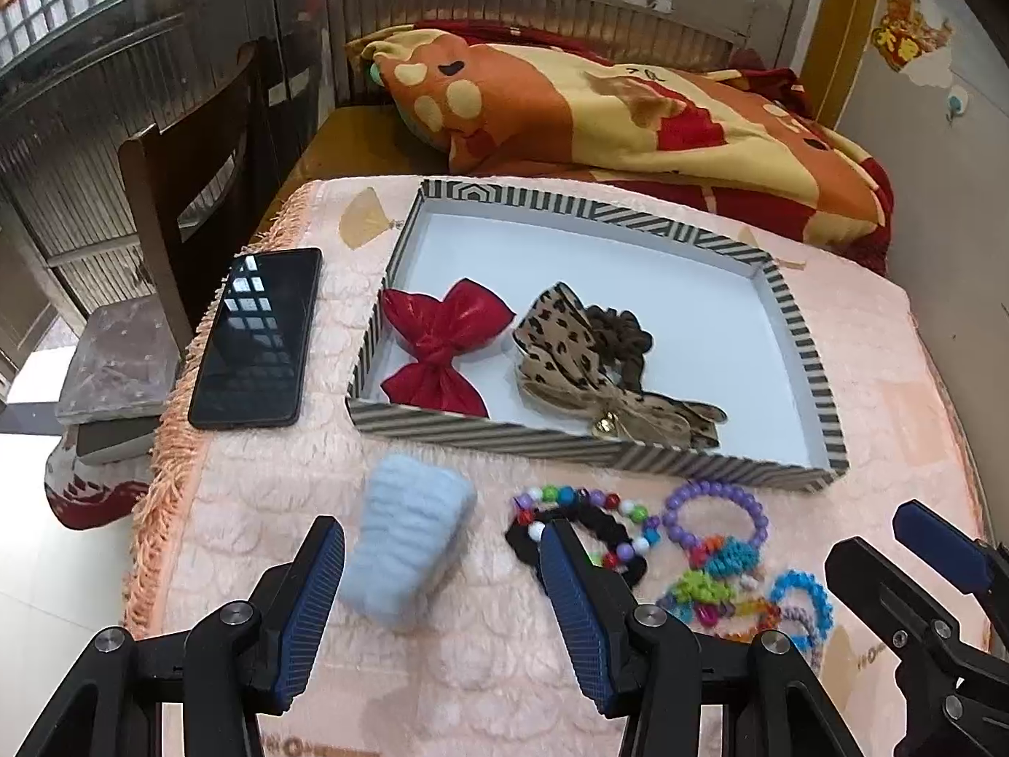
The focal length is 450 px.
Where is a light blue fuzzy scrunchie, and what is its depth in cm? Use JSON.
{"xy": [415, 510], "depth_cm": 19.4}
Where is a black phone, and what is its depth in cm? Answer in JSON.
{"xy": [249, 382], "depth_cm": 26.6}
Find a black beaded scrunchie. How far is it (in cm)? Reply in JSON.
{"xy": [581, 513], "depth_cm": 22.4}
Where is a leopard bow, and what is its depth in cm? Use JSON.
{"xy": [561, 369], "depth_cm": 25.0}
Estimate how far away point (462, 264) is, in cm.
32.8
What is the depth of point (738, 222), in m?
0.35
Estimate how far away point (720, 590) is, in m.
0.20
